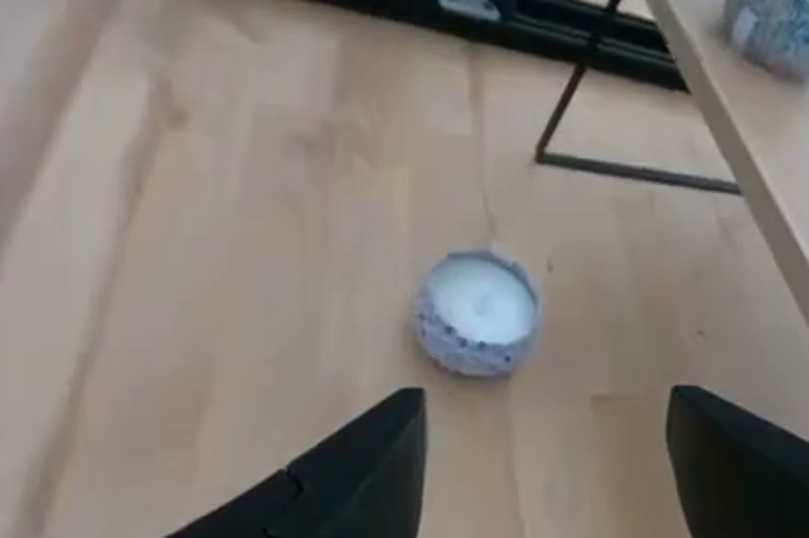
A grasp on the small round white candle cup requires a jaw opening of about 5.9 centimetres.
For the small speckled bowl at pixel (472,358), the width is 5.9 centimetres.
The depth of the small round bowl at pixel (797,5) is 27.9 centimetres.
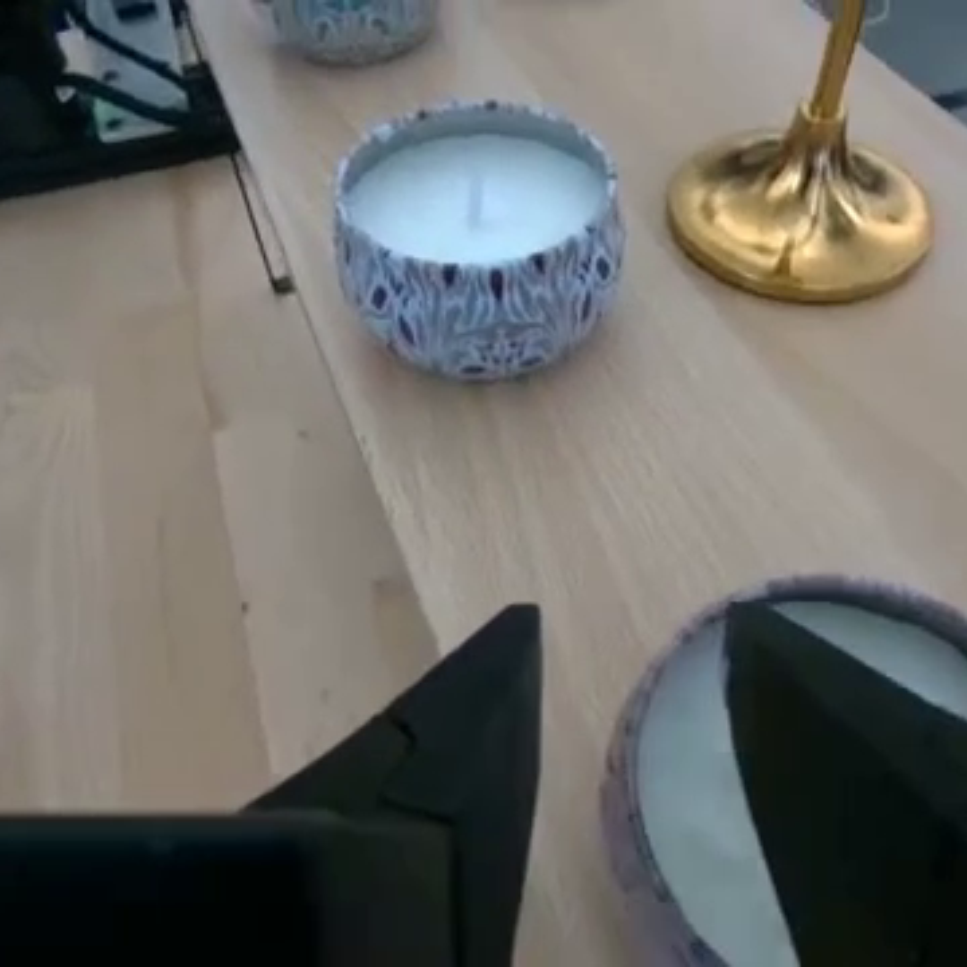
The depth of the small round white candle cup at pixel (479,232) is 17.1 centimetres.
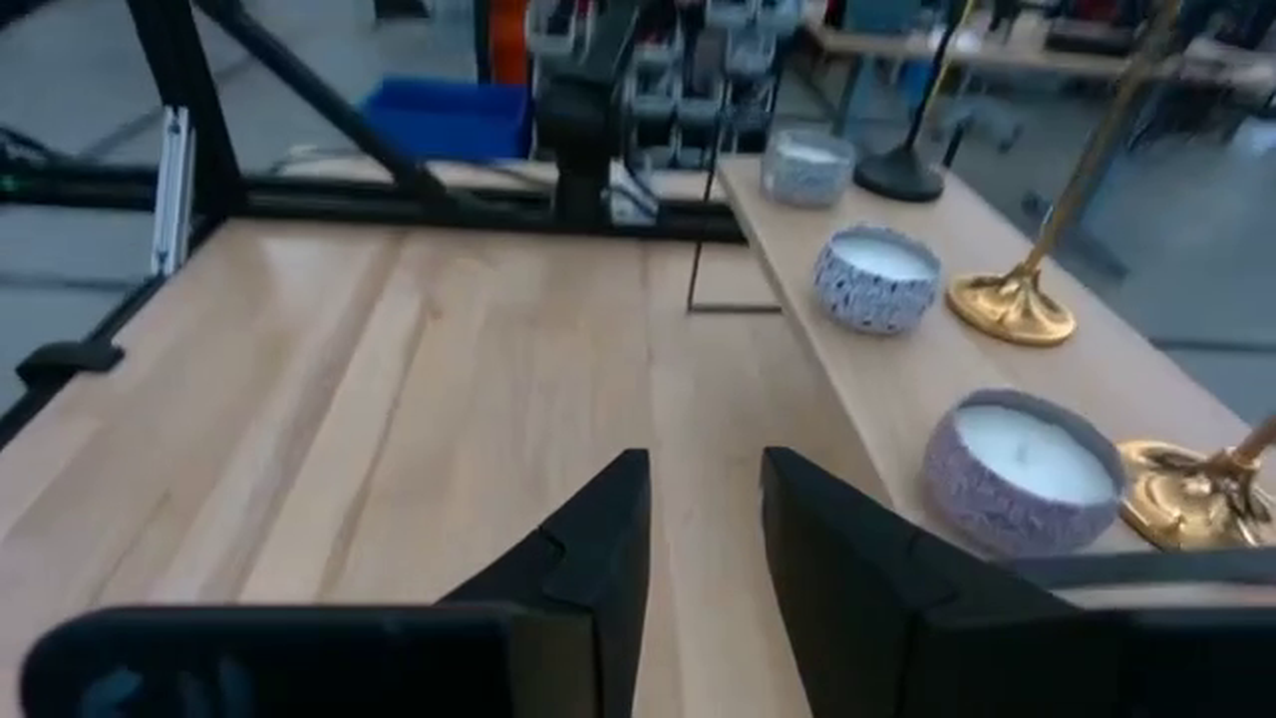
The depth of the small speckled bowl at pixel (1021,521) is 20.9 centimetres.
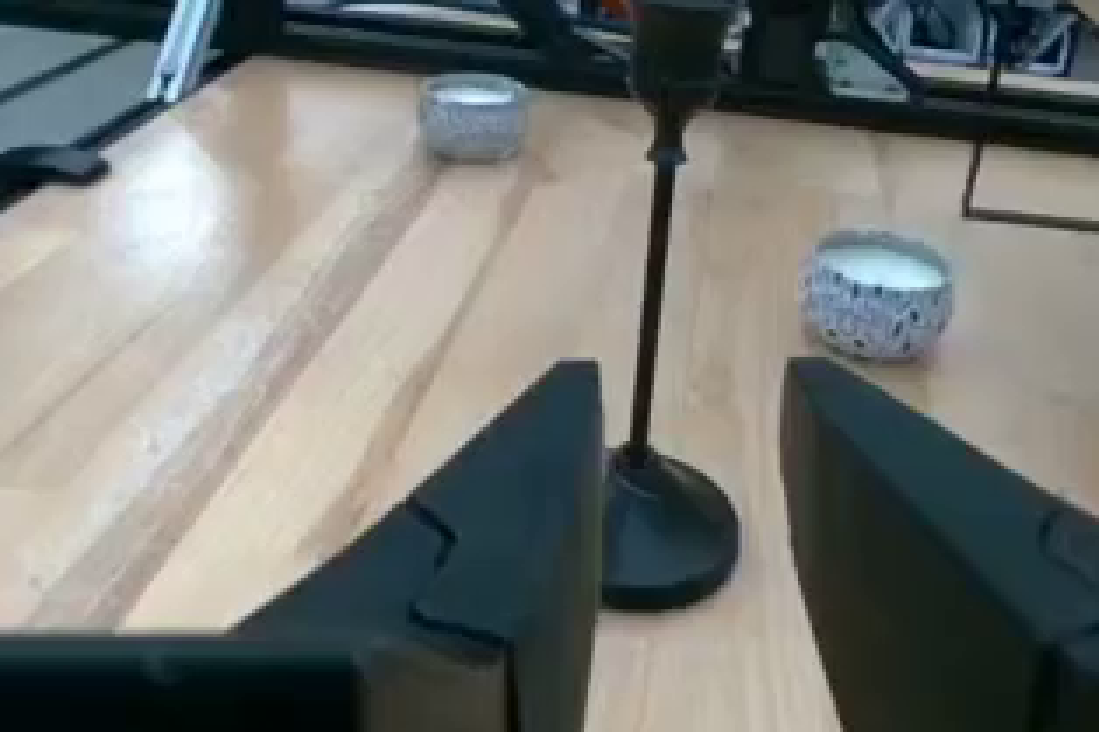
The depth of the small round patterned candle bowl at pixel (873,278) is 45.1 centimetres.
